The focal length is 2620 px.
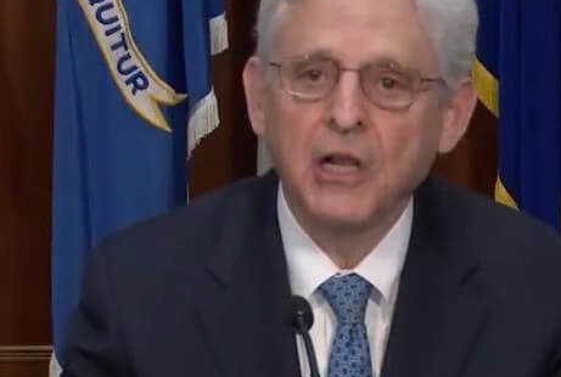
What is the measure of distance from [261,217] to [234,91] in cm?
384

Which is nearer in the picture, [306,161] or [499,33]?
[306,161]

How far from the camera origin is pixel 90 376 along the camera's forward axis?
3203 mm

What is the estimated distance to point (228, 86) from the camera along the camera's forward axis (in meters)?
7.34

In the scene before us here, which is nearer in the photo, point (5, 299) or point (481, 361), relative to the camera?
point (481, 361)

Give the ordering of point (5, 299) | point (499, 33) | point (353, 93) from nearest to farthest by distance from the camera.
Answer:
point (353, 93) → point (499, 33) → point (5, 299)

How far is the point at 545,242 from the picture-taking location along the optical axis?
3.54 meters

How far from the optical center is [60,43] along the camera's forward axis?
6380mm

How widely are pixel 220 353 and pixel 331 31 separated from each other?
420 mm

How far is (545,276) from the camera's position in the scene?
11.3 ft

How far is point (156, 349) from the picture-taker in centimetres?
321

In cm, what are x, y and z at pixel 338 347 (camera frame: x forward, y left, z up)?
(324, -7, -20)

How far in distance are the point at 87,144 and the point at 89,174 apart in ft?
0.25

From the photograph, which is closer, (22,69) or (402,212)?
(402,212)

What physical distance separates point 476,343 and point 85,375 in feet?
1.63

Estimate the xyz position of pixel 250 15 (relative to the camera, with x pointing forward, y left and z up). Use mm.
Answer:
(7260, 84, 481)

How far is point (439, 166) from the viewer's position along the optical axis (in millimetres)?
7443

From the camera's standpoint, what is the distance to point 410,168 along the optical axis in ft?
10.8

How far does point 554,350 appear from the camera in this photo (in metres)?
3.32

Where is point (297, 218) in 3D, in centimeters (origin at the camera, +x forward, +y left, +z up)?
(344, -2, -4)

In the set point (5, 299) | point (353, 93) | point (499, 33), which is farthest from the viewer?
point (5, 299)

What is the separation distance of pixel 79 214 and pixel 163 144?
0.28 m

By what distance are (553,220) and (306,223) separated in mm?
3183
